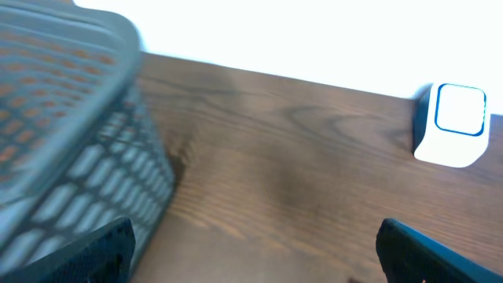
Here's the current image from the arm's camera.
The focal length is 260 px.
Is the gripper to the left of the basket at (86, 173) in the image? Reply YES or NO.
NO.

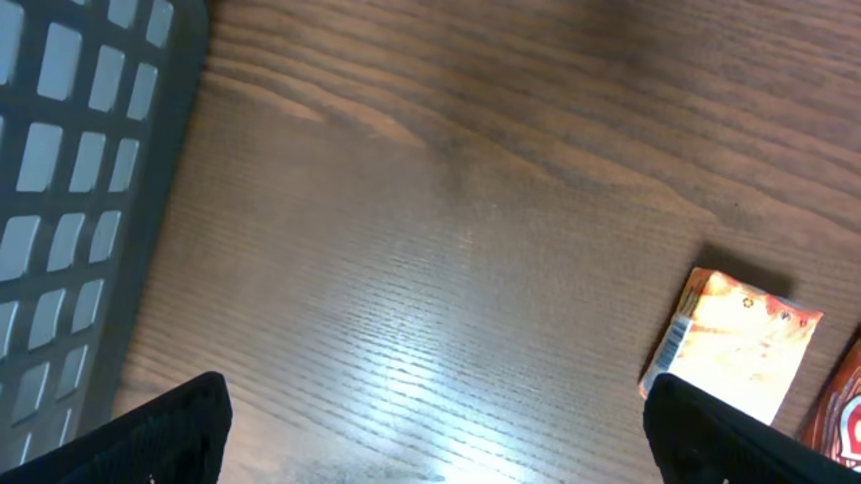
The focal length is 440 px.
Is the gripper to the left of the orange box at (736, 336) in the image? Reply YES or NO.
YES.

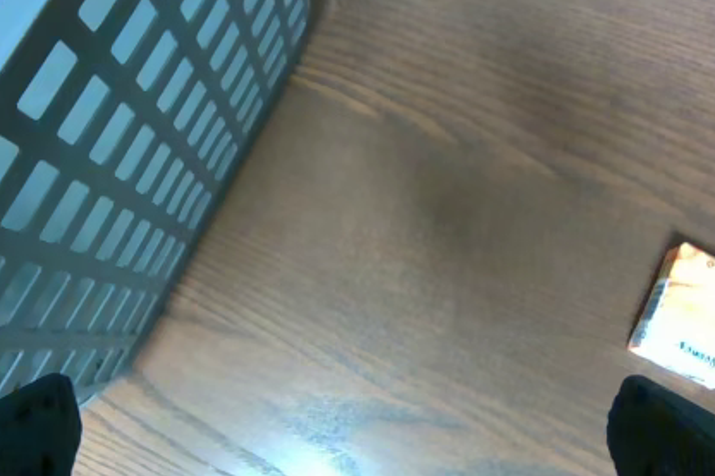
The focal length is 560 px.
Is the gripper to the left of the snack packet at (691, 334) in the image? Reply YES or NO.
YES.

